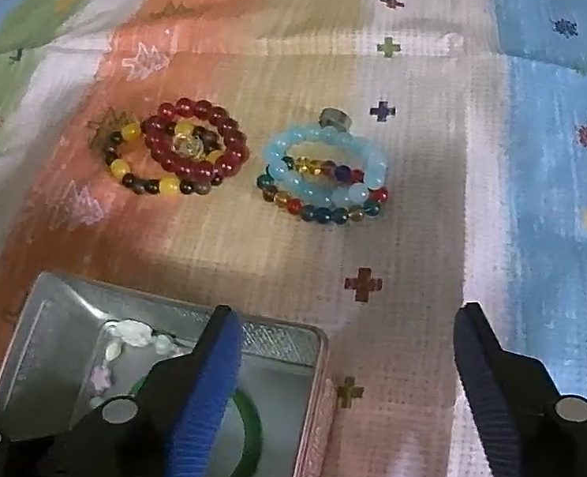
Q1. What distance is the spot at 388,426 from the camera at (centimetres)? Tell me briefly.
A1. 21.2 centimetres.

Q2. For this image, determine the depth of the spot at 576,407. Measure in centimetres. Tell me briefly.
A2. About 7.1 centimetres.

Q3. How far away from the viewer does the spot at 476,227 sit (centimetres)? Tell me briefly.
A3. The spot at 476,227 sits about 25.3 centimetres away.

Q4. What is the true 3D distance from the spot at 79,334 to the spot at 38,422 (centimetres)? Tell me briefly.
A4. I'd say 5.3 centimetres.

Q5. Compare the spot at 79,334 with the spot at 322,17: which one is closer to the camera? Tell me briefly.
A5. Pretty sure it's the spot at 79,334.

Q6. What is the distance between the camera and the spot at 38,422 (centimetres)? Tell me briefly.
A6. Depth: 20.6 centimetres.

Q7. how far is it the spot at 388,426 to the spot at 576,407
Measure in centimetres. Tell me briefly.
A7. It comes to 15.3 centimetres.

